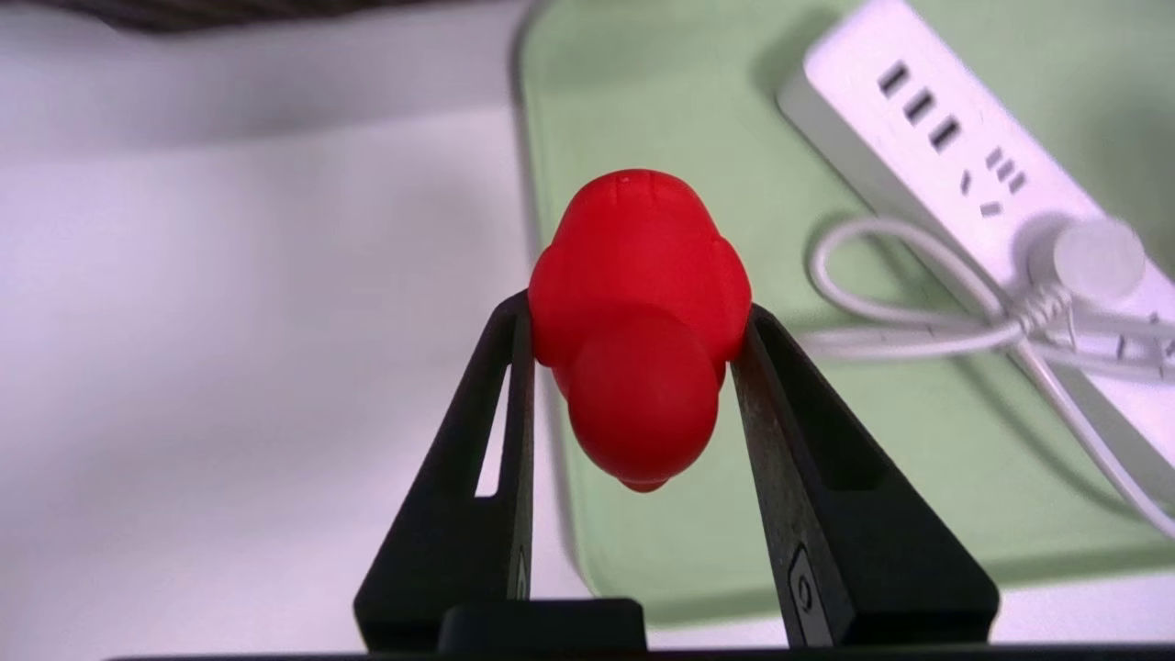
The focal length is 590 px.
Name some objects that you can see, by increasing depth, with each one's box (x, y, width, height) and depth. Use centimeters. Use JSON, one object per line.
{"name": "white plug", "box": [1027, 220, 120, 87], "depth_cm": 20.3}
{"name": "white cable", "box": [800, 218, 375, 320], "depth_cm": 20.9}
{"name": "white power strip", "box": [778, 0, 397, 503], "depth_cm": 22.3}
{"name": "green tray", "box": [520, 0, 655, 624], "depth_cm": 25.4}

